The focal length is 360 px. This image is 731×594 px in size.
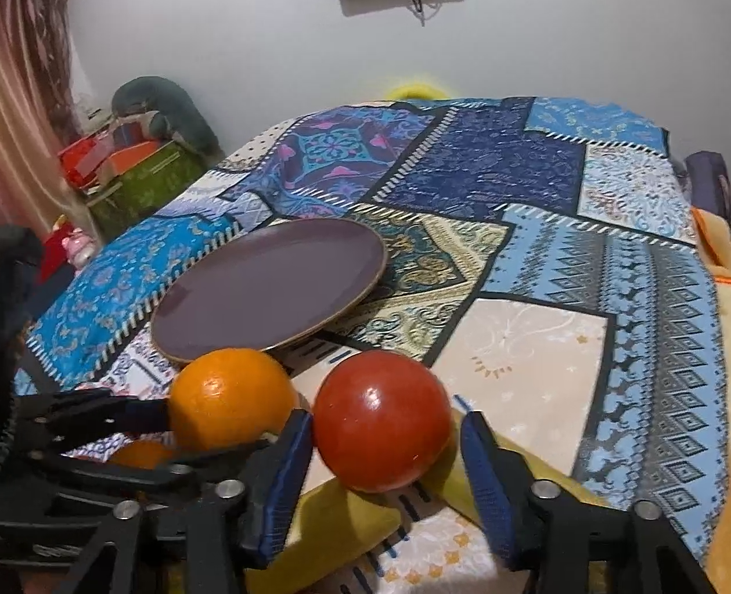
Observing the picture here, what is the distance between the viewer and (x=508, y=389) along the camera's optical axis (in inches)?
6.63

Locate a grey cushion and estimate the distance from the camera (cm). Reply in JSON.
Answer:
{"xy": [167, 119], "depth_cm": 124.5}

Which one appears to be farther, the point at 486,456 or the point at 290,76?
the point at 290,76

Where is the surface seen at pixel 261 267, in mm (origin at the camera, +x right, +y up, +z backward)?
(-93, 28, -313)

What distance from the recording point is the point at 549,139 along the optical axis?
362 millimetres

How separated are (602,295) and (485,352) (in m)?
0.095

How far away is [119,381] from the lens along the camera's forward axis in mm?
244

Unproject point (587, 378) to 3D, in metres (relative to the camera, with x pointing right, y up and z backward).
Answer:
(0.116, -0.040, -0.158)

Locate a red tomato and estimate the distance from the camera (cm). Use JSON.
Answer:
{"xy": [381, 420], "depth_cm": 9.9}

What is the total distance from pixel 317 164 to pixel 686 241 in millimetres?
427

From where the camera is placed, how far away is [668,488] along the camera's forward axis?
0.101 metres

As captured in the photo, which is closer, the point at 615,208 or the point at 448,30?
the point at 615,208

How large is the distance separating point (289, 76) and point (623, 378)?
143.0 centimetres

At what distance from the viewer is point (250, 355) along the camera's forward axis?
16.7 centimetres

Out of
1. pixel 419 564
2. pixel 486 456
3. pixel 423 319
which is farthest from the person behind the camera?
pixel 423 319

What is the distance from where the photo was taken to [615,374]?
0.502ft

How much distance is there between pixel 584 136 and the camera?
347mm

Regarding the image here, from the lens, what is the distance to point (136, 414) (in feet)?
0.493

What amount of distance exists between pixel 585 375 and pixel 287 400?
153mm
